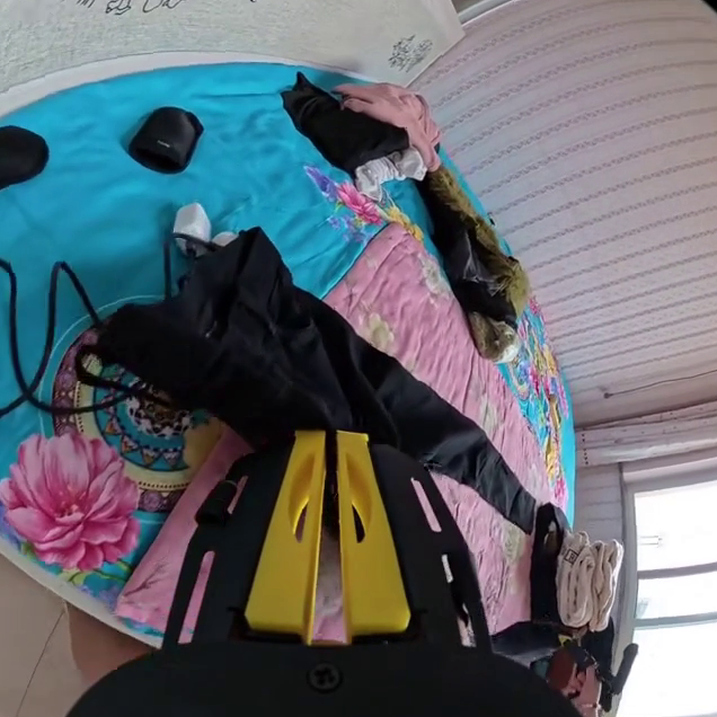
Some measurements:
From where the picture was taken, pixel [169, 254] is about 29 centimetres away.
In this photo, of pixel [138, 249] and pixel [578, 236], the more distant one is pixel [578, 236].
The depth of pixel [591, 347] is 184 centimetres.
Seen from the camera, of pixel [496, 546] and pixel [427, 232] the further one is pixel [427, 232].
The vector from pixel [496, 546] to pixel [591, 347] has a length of 182 centimetres.
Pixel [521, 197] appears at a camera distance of 150 centimetres.
